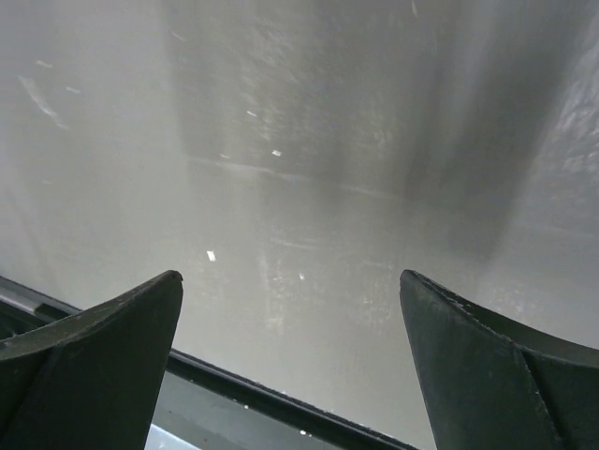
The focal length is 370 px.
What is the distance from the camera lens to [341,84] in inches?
5.65

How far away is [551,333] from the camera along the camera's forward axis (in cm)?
16.0

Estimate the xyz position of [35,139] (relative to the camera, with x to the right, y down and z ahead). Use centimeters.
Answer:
(-17.8, -6.0, 24.4)

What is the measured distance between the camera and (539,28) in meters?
0.110

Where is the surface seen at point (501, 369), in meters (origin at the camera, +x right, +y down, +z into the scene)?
(0.043, 0.030, 0.077)

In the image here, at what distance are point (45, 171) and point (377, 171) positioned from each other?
0.238 m

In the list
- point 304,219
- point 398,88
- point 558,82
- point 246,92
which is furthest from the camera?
point 304,219

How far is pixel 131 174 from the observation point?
8.74 inches

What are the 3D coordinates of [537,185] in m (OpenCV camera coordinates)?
(0.087, -0.016, 0.132)

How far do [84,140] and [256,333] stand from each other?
16.5 cm

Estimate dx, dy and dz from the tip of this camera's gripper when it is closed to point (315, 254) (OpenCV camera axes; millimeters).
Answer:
(12, -6, 44)

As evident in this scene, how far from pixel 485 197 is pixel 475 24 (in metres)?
0.061

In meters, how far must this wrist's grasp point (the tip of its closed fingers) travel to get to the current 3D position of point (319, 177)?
0.049

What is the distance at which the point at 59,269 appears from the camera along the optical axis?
329 mm

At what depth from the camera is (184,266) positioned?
0.811 feet

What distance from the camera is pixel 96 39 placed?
0.181 metres

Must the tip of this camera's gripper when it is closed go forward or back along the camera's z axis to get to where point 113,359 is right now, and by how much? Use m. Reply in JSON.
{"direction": "back", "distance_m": 0.057}

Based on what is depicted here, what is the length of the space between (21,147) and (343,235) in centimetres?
23.9

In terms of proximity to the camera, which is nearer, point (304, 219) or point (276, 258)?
point (304, 219)

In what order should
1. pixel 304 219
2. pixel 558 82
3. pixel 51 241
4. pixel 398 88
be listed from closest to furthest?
pixel 558 82, pixel 398 88, pixel 304 219, pixel 51 241

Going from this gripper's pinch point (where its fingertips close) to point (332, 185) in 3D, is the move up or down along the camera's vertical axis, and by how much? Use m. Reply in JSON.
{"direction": "up", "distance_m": 0.040}

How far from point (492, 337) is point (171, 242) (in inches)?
7.99

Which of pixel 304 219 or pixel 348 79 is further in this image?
pixel 304 219

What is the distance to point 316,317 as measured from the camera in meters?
0.218

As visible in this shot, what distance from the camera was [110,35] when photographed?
6.92 inches

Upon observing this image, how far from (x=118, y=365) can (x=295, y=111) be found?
4.53 inches

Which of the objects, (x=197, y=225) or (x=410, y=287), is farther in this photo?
(x=197, y=225)
